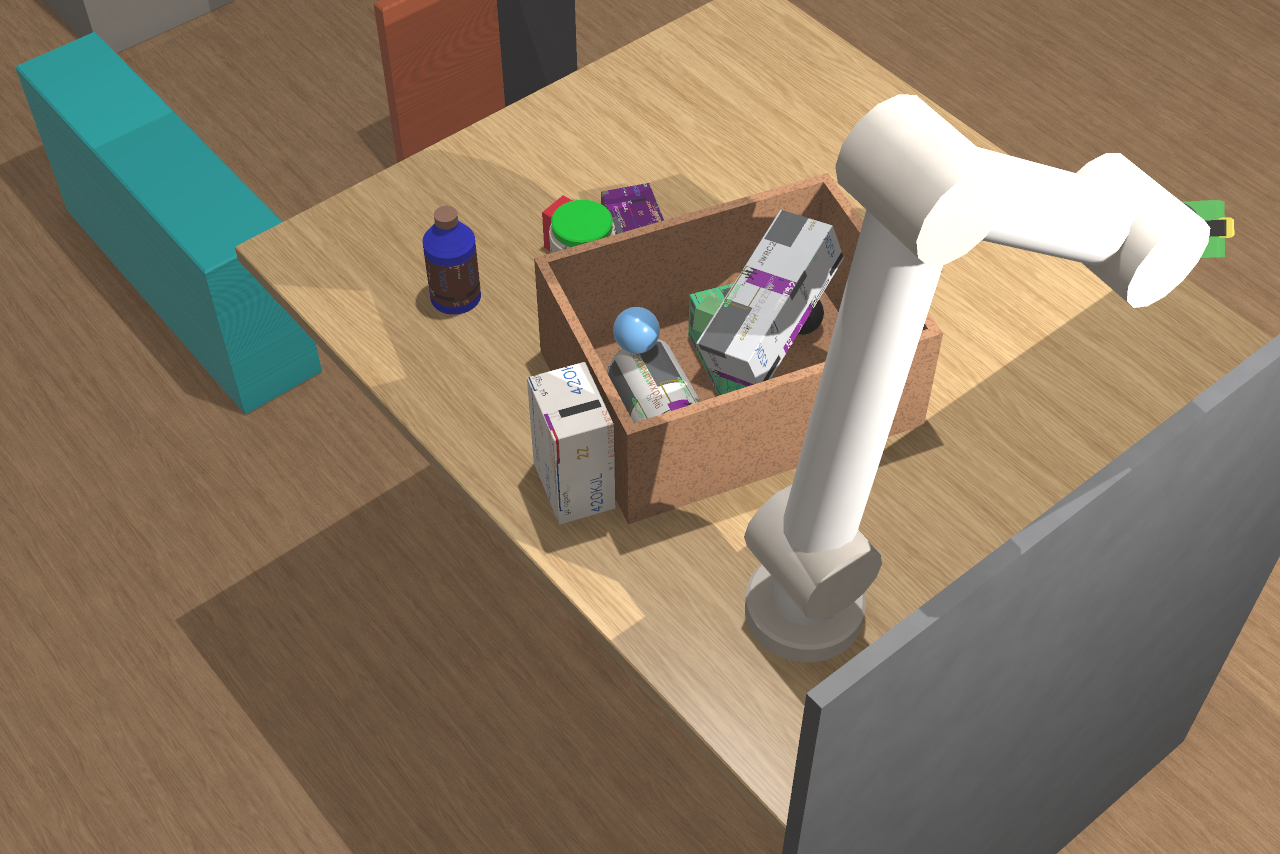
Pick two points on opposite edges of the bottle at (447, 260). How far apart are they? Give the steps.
Real size ≈ 6.6 cm
Opposite edges: (425, 263), (476, 257)
Size in the image = √((476 - 425)² + (263 - 257)²) = 51 px
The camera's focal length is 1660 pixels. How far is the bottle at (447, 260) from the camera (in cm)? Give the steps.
Depth = focal length × real size / size in the image = 1660 × 6.6 / 51 = 214.8 cm
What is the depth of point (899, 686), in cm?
159.9
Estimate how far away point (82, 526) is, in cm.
310.1
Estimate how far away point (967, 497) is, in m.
2.011
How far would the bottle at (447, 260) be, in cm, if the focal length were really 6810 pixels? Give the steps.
Depth = focal length × real size / size in the image = 6810 × 6.6 / 51 = 881.3 cm
